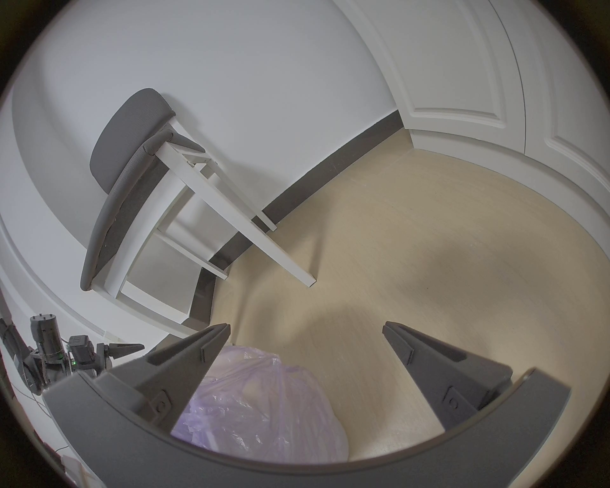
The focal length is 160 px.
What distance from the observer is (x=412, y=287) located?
0.270 meters

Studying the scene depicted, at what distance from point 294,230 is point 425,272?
1.515 feet

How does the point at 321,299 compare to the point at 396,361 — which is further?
the point at 321,299

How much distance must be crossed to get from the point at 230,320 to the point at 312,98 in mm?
869

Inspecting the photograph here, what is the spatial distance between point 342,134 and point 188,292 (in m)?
0.935

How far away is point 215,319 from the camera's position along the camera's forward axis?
580 millimetres

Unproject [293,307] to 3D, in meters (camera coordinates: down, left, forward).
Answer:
(0.161, 0.028, 0.408)

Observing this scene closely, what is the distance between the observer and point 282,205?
2.299 feet

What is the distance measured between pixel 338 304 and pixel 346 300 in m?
0.021

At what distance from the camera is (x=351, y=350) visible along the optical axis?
26.7cm

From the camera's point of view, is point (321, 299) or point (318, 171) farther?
point (318, 171)

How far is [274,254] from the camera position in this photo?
13.04 inches

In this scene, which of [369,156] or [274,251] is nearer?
[274,251]

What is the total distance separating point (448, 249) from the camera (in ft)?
0.856

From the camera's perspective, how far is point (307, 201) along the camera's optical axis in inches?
27.68

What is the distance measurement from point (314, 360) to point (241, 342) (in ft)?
0.847

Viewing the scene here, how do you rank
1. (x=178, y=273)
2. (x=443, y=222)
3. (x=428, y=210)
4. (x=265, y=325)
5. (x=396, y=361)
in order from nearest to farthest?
(x=396, y=361)
(x=443, y=222)
(x=428, y=210)
(x=265, y=325)
(x=178, y=273)

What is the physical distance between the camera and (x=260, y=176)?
2.024ft

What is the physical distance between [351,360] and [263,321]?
0.888ft

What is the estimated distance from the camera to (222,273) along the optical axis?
701mm

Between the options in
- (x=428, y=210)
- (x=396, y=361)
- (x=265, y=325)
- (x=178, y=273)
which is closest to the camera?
(x=396, y=361)

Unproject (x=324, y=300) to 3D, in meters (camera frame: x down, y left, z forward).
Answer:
(0.129, -0.047, 0.369)

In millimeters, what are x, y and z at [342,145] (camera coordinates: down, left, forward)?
(-427, -160, 633)
